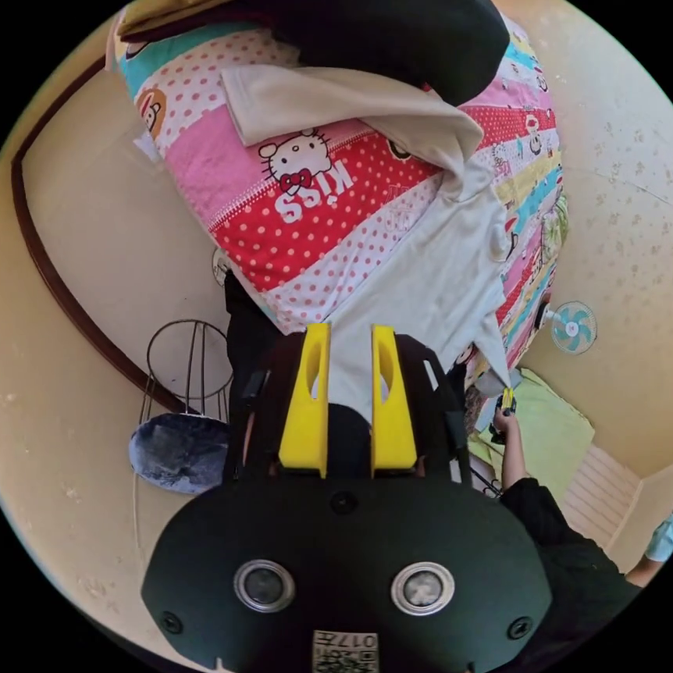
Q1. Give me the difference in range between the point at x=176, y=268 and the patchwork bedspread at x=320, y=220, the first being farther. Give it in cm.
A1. 41.3

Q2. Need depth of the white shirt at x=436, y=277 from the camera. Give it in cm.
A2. 40.2

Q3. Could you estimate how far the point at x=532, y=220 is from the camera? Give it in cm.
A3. 57.3

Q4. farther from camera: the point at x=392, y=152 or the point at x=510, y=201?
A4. point at x=510, y=201

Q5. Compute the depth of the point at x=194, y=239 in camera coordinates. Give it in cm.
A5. 64.7

